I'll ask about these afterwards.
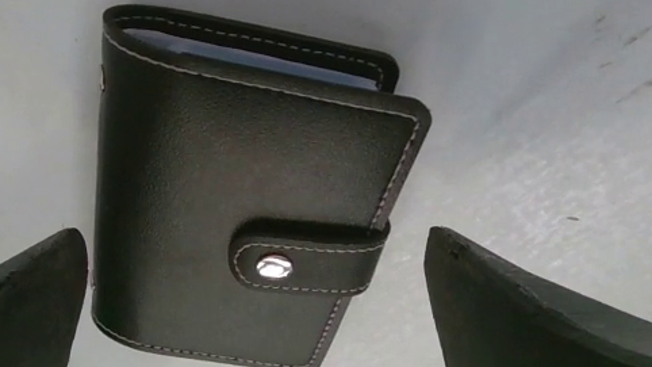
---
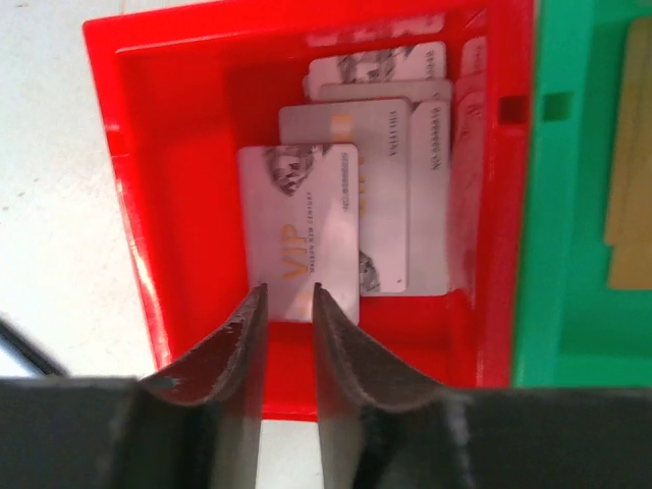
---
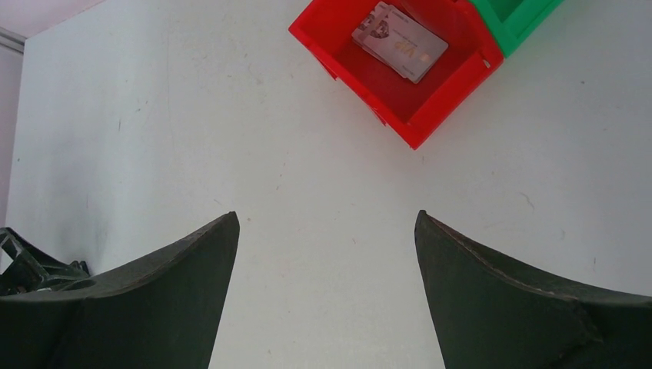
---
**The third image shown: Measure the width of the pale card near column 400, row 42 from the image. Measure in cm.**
about 5.8cm

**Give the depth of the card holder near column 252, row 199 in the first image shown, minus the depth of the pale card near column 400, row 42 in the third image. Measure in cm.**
-22.8cm

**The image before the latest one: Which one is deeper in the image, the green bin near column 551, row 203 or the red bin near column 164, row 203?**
the red bin

